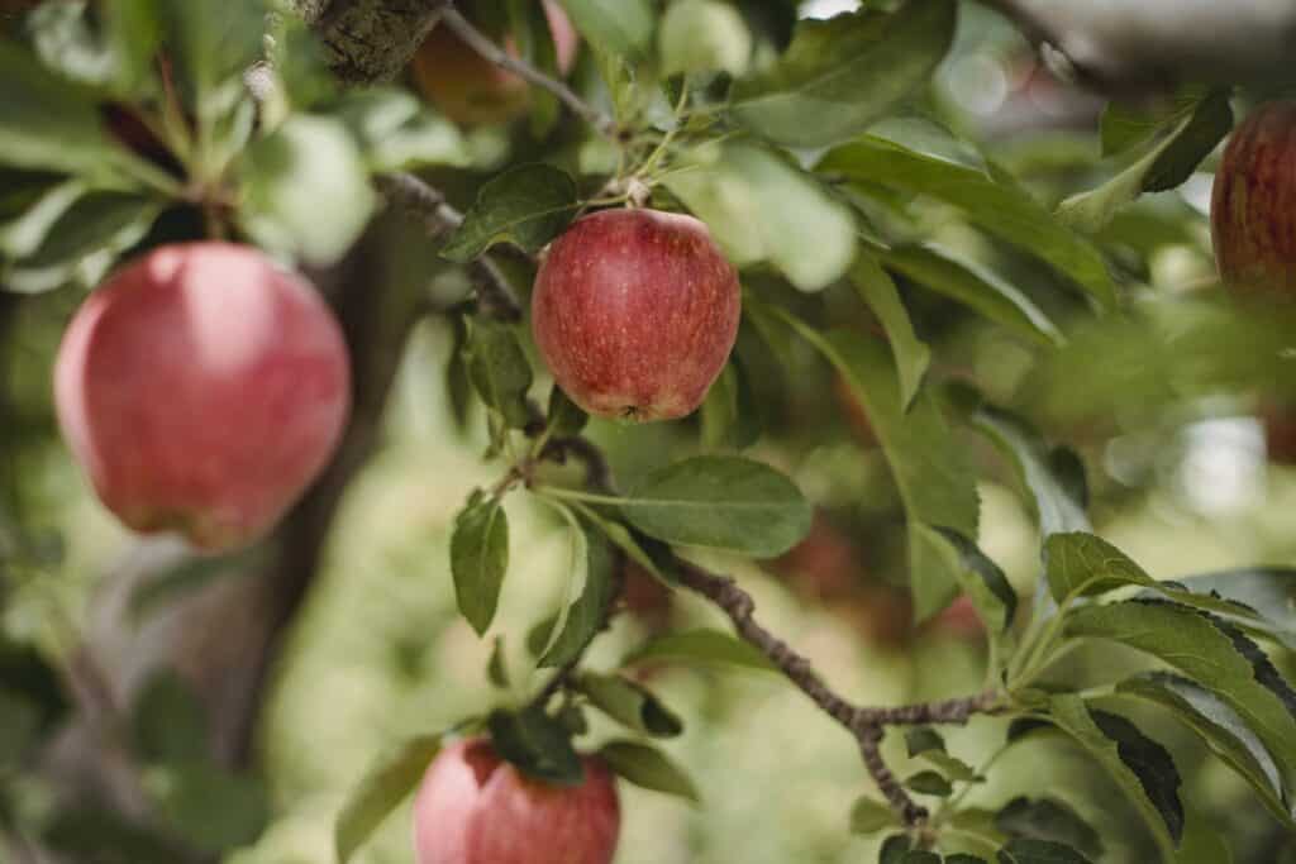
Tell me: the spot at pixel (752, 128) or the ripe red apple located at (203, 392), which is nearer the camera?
the spot at pixel (752, 128)
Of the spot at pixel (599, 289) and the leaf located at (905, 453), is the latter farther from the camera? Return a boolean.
true
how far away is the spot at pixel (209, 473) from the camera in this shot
49.9 centimeters
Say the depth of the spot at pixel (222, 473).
50.2 centimeters
